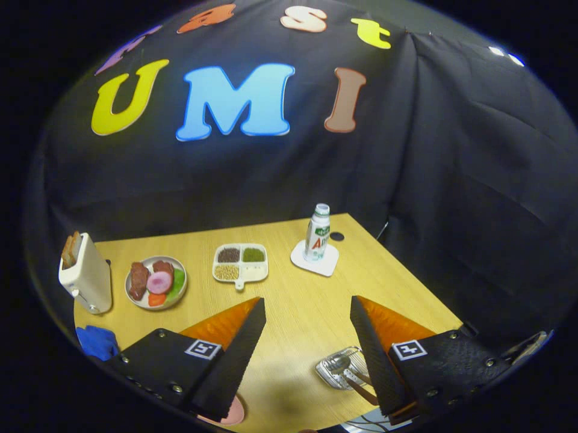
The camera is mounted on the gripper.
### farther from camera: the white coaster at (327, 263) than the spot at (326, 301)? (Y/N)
Y

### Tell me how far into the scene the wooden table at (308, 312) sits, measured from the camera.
Approximately 43.0 cm.

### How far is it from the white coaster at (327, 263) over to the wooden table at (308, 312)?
I'd say 21.3 cm.

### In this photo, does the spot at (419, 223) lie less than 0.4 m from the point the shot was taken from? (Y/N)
N

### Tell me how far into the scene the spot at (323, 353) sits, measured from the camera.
31.7 cm, roughly.

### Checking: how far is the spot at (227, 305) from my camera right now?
Around 43.6 cm.

